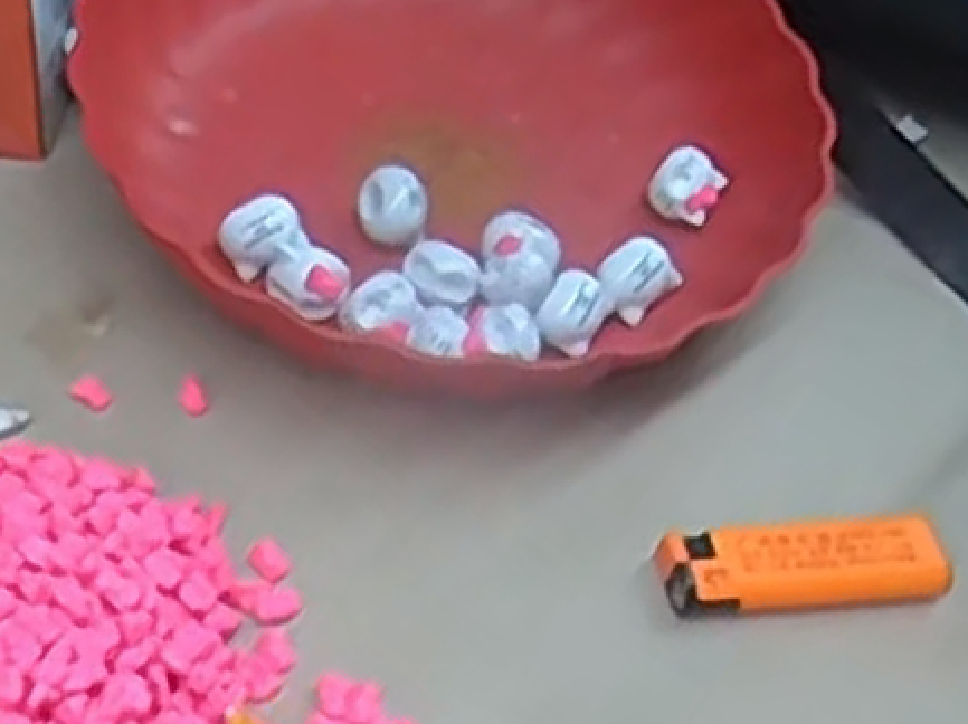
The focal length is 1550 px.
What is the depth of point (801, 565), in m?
0.429
